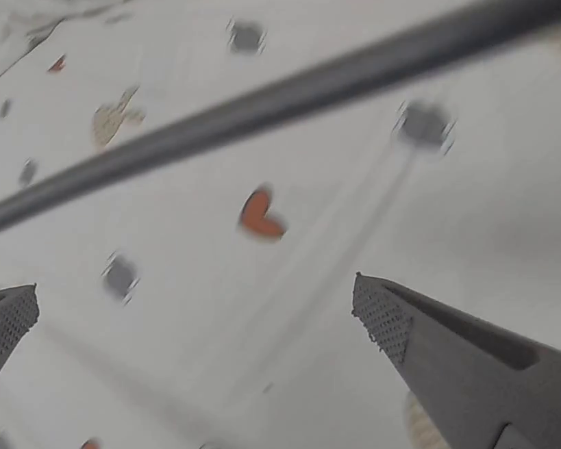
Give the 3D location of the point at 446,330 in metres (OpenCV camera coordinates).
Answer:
(0.035, 0.023, 0.075)

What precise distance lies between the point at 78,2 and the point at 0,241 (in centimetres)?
38.7

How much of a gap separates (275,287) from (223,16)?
28.9 centimetres

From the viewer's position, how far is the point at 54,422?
0.963 feet

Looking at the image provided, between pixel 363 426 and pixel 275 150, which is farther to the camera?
pixel 275 150

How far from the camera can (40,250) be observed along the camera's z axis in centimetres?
35.2

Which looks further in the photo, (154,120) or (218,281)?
(154,120)

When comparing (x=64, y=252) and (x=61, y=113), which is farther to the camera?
(x=61, y=113)

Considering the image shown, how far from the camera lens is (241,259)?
278mm

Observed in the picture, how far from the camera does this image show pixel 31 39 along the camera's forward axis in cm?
48.3

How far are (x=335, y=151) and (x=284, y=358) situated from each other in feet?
0.497

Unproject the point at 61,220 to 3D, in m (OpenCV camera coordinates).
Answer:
(-0.237, 0.007, 0.351)

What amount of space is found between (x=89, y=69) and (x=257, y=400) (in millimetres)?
439

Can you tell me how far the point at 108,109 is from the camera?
1.217ft

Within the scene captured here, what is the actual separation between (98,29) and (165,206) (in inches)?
13.06

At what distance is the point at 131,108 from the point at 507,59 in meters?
0.367

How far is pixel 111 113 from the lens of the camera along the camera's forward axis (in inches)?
14.46

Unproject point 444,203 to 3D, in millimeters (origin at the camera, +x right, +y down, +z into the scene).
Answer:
(110, -9, 239)

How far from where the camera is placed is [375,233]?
25.0 centimetres

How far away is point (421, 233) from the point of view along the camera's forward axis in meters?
0.240

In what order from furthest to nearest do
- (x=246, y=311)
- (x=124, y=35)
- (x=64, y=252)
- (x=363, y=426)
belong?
(x=124, y=35) → (x=64, y=252) → (x=246, y=311) → (x=363, y=426)

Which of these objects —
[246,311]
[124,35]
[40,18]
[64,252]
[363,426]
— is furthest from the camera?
[40,18]

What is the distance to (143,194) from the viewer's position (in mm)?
324
